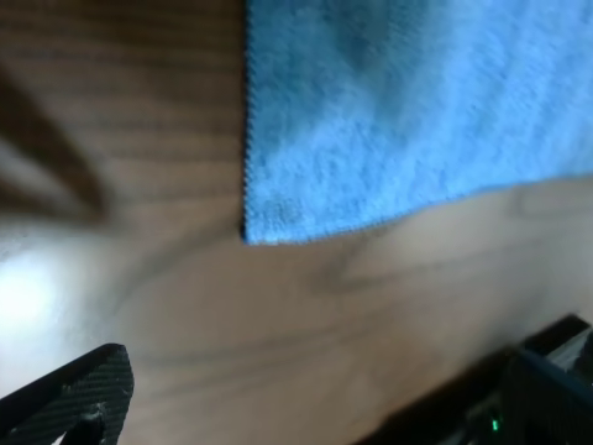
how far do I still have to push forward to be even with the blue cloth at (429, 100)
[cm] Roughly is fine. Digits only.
9
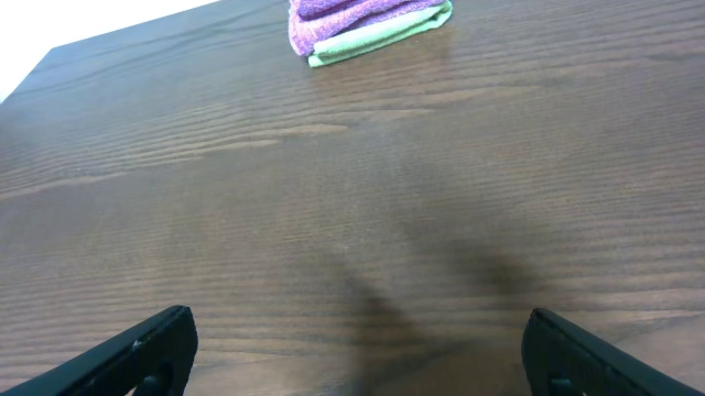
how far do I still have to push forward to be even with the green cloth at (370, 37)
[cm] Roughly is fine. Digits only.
31
